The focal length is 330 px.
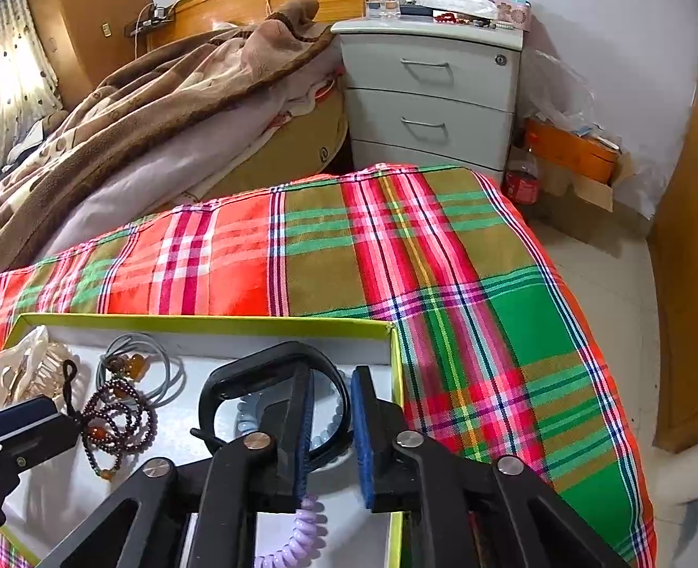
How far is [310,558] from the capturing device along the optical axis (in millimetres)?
97

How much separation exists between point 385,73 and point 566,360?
0.68 meters

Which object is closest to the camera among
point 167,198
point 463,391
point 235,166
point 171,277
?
point 463,391

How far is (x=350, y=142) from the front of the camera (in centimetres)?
78.6

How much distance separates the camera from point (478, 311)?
16.4 centimetres

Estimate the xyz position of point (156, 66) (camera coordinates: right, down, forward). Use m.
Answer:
(-0.714, -0.842, 0.888)

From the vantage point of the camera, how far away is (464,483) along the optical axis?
6.4cm

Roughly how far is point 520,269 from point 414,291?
0.07 m

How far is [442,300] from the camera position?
6.64 inches

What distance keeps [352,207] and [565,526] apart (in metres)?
0.21

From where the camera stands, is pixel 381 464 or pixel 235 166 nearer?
pixel 381 464

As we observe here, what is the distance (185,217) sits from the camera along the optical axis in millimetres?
228

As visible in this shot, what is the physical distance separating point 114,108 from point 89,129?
0.325ft

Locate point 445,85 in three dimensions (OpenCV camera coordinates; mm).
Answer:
(203, -406, 563)

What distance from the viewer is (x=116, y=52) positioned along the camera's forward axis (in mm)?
1117

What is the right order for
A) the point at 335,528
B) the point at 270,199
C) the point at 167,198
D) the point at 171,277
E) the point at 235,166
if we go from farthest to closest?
the point at 235,166 → the point at 167,198 → the point at 270,199 → the point at 171,277 → the point at 335,528

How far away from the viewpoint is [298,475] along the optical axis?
0.07m

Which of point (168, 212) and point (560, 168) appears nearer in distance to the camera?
point (168, 212)

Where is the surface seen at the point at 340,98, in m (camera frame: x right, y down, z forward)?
(-0.014, -0.454, 0.712)

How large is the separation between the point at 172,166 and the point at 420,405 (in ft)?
1.63

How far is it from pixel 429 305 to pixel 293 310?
0.07 m

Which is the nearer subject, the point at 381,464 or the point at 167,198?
the point at 381,464

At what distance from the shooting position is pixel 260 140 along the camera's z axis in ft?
1.92
